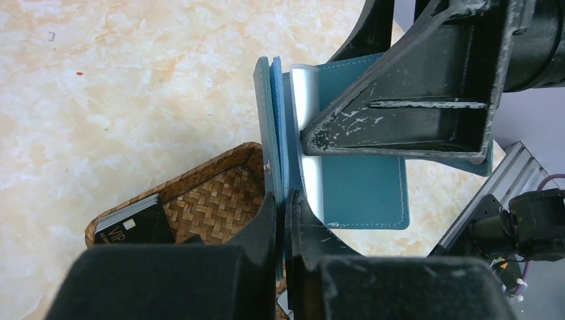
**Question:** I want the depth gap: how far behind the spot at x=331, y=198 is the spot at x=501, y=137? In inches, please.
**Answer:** 20.2 in.

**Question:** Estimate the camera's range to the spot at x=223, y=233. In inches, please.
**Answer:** 13.9 in.

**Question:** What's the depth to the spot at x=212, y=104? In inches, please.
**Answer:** 16.5 in.

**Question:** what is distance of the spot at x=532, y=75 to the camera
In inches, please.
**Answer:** 6.1 in.

